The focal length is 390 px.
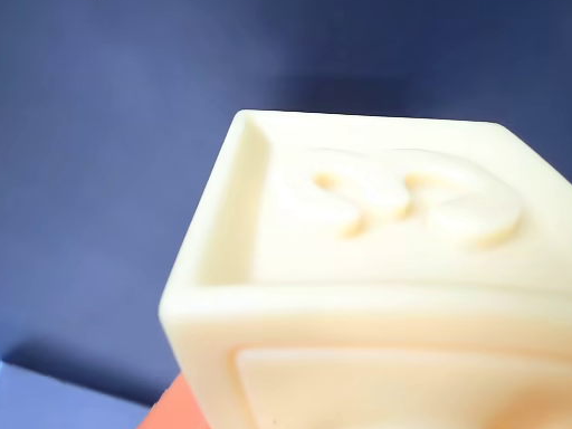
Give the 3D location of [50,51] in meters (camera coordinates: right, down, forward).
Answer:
(-0.085, -0.059, 0.137)

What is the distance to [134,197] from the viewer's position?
178 mm

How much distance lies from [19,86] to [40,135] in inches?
0.84

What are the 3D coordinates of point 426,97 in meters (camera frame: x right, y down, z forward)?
(0.050, -0.042, 0.144)

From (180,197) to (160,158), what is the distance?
0.021 metres

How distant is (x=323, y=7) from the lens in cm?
12.6

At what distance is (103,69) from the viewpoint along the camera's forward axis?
140 mm

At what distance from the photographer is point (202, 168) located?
0.166 meters

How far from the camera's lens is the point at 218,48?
13.5cm

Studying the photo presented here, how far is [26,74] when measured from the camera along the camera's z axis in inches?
5.61

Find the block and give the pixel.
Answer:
(397, 315)

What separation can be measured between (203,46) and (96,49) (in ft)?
0.129

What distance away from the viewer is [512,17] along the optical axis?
0.126 m

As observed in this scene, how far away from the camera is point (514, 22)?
12.7 centimetres
